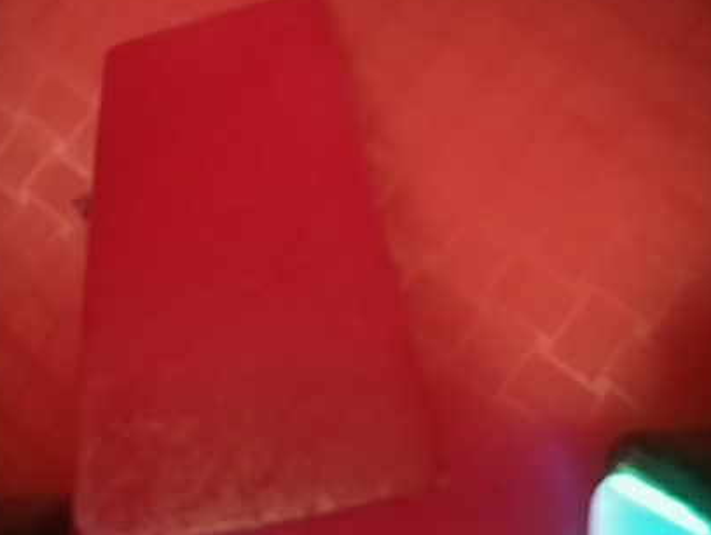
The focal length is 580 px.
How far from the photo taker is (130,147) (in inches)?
3.13

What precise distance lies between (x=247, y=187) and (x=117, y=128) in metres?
0.02

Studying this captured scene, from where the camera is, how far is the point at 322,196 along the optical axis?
0.07 meters

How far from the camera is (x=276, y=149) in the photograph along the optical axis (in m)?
0.08

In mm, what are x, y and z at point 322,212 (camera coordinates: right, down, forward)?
(-4, -7, 72)

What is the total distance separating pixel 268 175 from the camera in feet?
0.25

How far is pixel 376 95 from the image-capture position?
8.8cm

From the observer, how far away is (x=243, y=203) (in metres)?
0.07

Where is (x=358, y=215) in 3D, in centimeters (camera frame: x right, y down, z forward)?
(0.0, -0.6, 7.1)

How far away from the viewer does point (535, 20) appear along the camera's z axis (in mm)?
89

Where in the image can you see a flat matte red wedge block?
(243, 345)

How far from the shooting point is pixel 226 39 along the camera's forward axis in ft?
0.28
